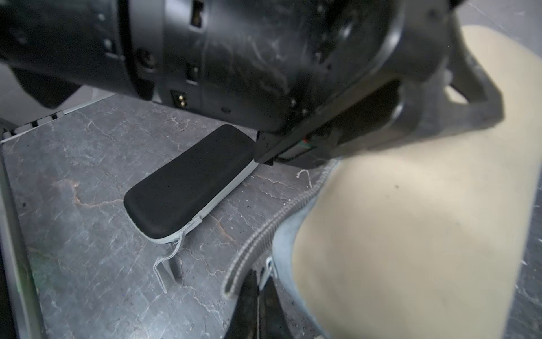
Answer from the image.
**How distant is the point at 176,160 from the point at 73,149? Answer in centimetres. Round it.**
18

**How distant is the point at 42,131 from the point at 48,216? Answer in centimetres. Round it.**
15

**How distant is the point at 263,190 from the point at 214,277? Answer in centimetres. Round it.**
12

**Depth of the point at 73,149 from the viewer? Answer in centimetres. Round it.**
28

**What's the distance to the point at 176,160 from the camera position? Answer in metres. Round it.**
0.23

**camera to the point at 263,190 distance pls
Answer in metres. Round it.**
0.27

